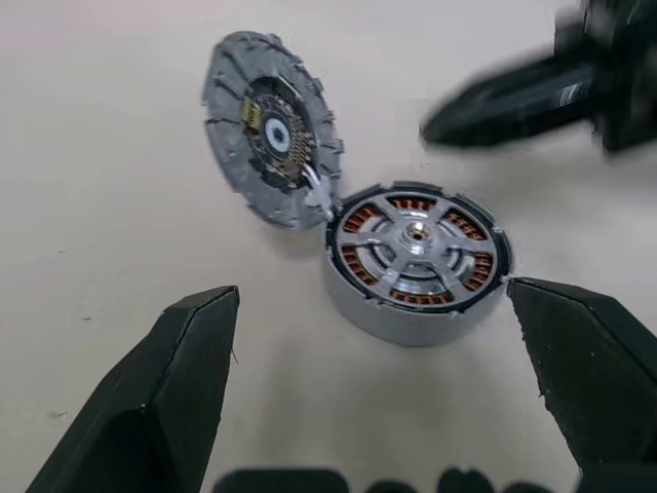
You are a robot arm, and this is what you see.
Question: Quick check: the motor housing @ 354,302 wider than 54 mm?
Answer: yes

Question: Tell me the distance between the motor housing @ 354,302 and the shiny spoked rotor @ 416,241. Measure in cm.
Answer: 4.1 cm

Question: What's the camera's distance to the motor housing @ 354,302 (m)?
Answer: 0.165 m

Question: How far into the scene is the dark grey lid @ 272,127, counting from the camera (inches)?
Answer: 6.8 in

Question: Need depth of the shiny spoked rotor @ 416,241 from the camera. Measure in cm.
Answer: 18.0 cm

